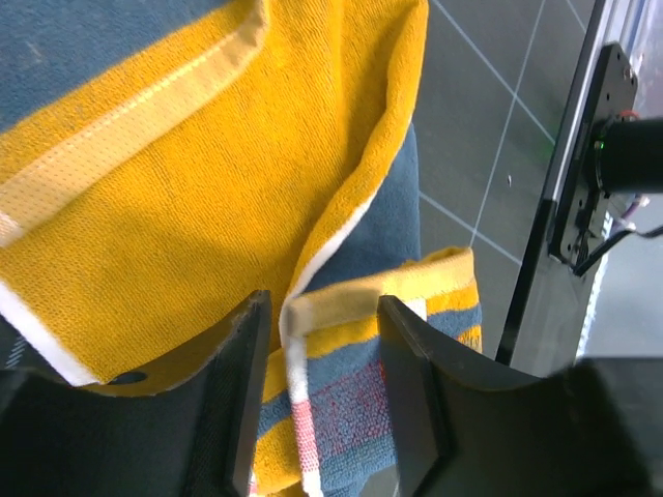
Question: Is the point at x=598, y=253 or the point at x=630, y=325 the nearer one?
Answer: point at x=598, y=253

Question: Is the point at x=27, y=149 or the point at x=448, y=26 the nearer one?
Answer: point at x=27, y=149

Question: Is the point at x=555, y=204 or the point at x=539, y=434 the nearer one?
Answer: point at x=539, y=434

